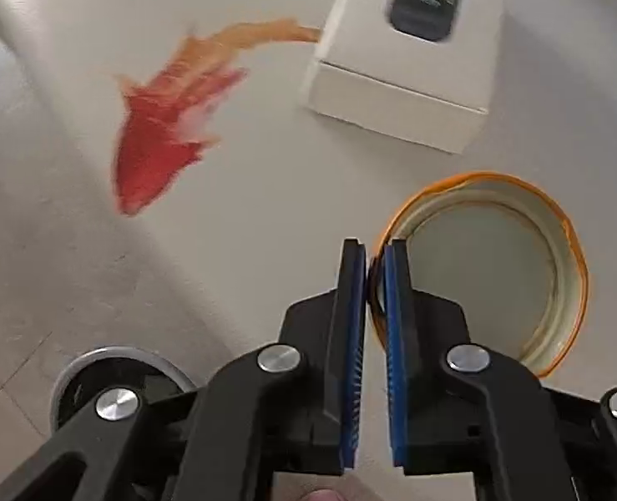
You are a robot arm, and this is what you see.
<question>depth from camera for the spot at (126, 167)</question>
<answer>20 cm.</answer>
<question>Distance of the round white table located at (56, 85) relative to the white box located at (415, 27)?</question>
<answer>16 cm.</answer>
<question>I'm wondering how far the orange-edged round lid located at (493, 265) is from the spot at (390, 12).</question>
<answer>10 cm.</answer>
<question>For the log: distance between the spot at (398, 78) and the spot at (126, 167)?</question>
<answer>11 cm.</answer>
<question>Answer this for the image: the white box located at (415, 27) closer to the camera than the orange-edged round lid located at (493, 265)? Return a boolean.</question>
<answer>False</answer>
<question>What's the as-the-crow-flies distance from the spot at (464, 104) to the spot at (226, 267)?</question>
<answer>11 cm.</answer>
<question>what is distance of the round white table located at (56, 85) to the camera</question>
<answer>21 cm.</answer>
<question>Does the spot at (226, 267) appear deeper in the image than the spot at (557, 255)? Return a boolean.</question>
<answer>True</answer>
